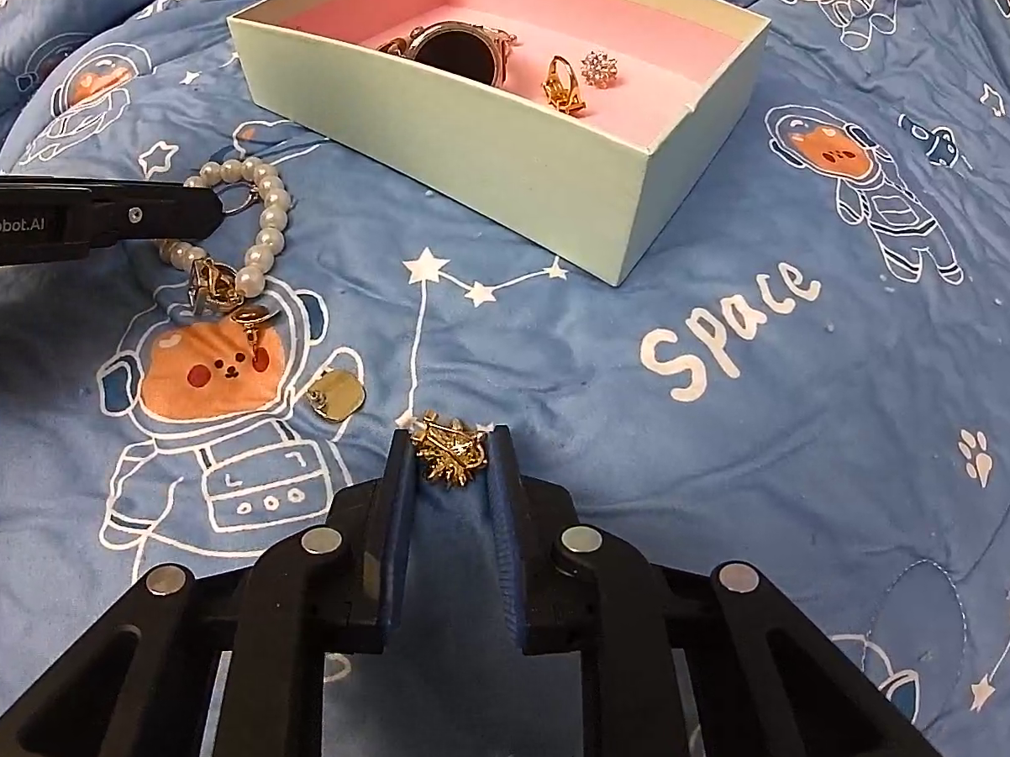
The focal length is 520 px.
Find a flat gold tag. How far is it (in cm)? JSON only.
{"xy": [337, 394], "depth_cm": 13.1}
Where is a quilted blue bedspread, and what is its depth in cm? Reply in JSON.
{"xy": [749, 417], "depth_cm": 11.8}
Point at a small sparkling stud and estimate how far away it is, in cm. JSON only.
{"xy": [598, 66], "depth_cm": 21.1}
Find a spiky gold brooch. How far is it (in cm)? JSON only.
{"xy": [450, 446], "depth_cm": 11.9}
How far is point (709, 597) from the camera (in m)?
0.062
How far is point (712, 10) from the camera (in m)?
0.186
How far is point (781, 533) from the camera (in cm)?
9.9
